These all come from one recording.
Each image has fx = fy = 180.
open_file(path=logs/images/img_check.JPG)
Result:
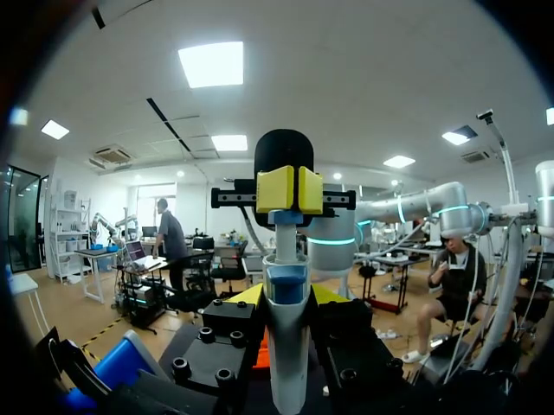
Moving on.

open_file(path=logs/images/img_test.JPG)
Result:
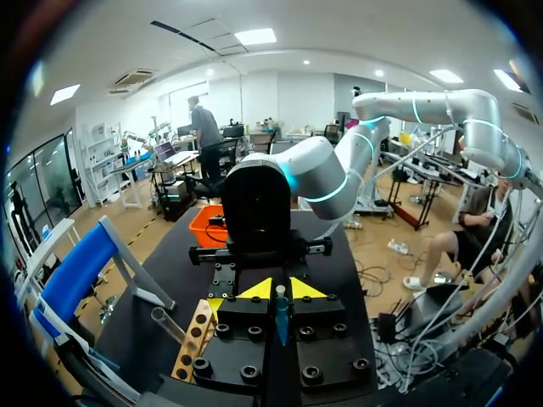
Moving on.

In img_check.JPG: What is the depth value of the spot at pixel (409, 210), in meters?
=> I'd estimate 0.53 meters.
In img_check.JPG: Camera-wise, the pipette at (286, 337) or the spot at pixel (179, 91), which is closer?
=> The pipette at (286, 337) is nearer the lens.
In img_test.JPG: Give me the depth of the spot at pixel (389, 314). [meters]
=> Close to 0.85 meters.
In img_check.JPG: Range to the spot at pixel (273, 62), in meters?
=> The depth is 1.26 meters.
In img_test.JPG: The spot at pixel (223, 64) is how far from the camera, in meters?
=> The spot at pixel (223, 64) sits about 2.84 meters away.
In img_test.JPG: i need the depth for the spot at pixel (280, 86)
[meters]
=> Maybe 4.04 meters.
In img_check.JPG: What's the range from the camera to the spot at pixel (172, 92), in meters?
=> Looks like 1.40 meters.
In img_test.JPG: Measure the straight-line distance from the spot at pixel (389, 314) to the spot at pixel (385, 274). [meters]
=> About 0.52 meters apart.
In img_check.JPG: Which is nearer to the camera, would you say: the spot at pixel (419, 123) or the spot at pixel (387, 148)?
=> The spot at pixel (419, 123), by the look of it.
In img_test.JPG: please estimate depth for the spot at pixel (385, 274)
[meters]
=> About 1.31 meters.
